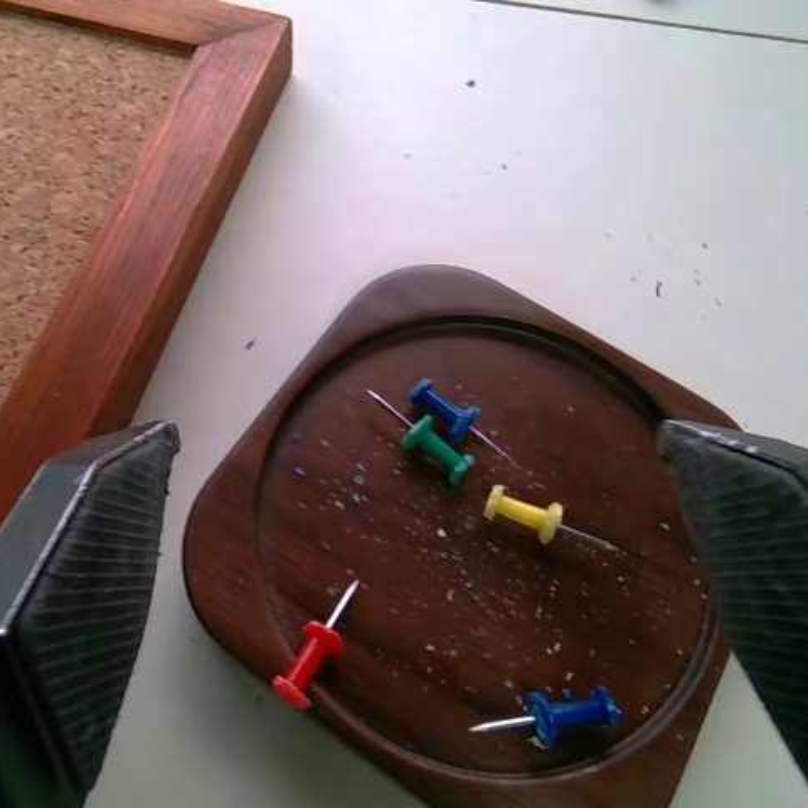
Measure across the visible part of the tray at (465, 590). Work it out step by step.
Actual size: about 9.5 cm
Edges: (370, 758), (606, 345)
Size in the image = sqrt((606 - 370)^2 + (758 - 345)^2) = 476 px
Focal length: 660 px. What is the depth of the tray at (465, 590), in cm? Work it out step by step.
Depth = focal length * actual size / size in the image = 660 * 9.5 / 476 = 13.2 cm
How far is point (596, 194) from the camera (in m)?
0.168
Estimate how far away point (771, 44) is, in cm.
18.5
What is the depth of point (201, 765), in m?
0.118
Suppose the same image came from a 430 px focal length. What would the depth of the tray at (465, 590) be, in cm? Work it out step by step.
Depth = focal length * actual size / size in the image = 430 * 9.5 / 476 = 8.6 cm
